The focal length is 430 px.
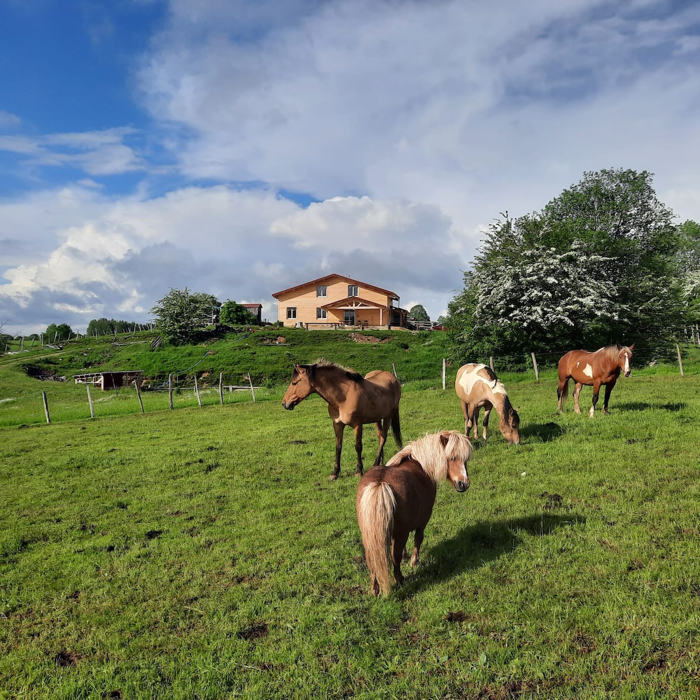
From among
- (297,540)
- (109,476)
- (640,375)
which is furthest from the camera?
(640,375)

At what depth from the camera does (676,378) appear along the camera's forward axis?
67.5 ft

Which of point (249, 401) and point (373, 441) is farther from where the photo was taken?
point (249, 401)

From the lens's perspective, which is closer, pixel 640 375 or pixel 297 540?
pixel 297 540

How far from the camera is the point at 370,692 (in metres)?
3.44

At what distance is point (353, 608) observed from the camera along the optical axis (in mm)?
4547

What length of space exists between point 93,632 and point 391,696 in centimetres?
322

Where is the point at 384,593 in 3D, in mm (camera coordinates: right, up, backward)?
(371, -2604, -4633)

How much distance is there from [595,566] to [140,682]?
4.79 meters

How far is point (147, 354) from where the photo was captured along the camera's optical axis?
43219mm

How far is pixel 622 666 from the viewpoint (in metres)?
3.49

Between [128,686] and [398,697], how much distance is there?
2313mm

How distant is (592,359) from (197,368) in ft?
100

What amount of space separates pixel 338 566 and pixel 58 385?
41.2 m

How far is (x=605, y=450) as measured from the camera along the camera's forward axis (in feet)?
30.3

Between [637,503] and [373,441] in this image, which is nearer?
[637,503]

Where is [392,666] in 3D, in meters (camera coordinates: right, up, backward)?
(0.37, -2.71, -3.71)

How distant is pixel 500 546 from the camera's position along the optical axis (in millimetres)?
5578

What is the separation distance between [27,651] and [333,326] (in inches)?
1987

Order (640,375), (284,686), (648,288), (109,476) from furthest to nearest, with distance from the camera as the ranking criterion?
(648,288) > (640,375) > (109,476) > (284,686)

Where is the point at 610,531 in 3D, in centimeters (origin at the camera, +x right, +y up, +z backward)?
(345, -240, -574)

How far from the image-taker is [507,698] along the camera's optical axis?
3332mm

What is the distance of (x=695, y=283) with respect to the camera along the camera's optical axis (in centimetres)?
3834
